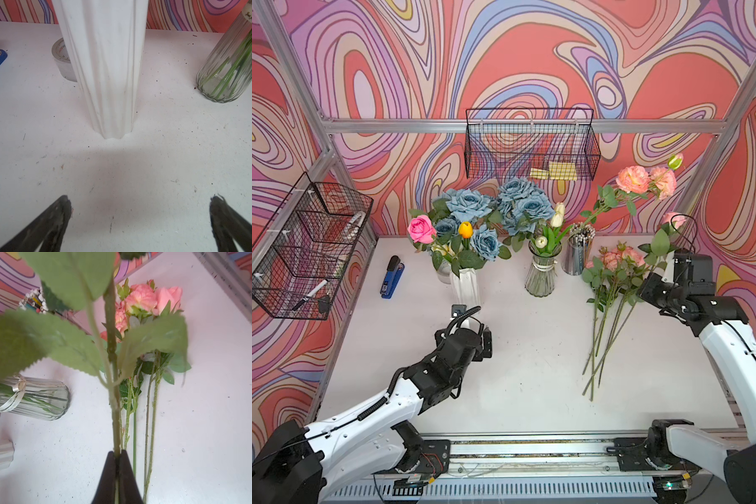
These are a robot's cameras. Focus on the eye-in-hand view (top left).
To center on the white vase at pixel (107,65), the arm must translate left.
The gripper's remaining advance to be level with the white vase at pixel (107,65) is 2.9 in.
